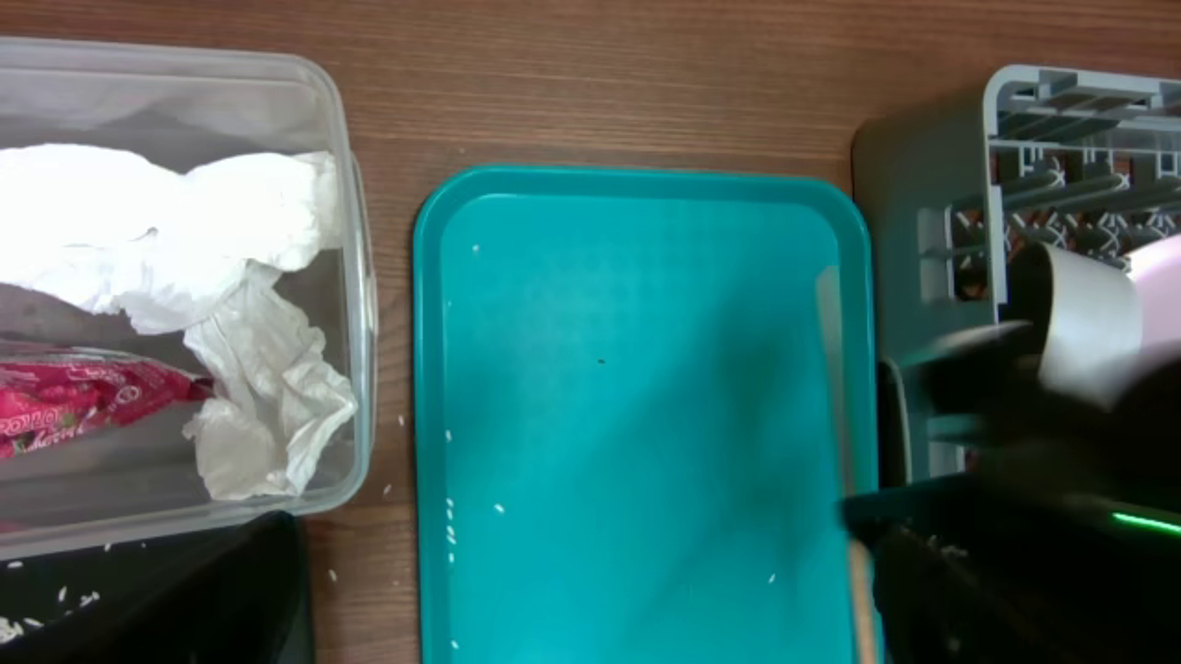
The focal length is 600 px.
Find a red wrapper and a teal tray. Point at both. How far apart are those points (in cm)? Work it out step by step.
Red wrapper: pixel (76, 390), depth ≈ 24.2 cm
Teal tray: pixel (633, 473), depth ≈ 38.1 cm
Offset in the image plane ≈ 24.6 cm
Depth offset = 38.1 - 24.2 = 13.9 cm
Total distance = √(offset in the image plane² + depth offset²) = √(24.6² + 13.9²) = 28.3 cm
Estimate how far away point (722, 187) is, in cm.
39.4
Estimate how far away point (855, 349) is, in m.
0.416
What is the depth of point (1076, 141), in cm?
43.9
